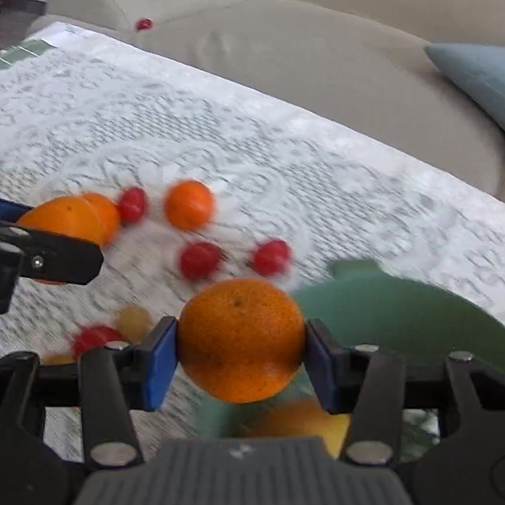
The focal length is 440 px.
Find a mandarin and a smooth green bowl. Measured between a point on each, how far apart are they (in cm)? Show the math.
Mandarin: at (242, 339), depth ~ 12.5 cm
Smooth green bowl: at (423, 315), depth ~ 24.0 cm
Difference across the image ~ 10.9 cm
Depth difference = 24.0 - 12.5 = 11.5 cm
Straight-line distance = sqrt(difference across the image**2 + depth difference**2) = sqrt(10.9**2 + 11.5**2) = 15.8 cm
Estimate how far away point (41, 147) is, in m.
0.44
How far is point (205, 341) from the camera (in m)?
0.13
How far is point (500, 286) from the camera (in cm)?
36.2
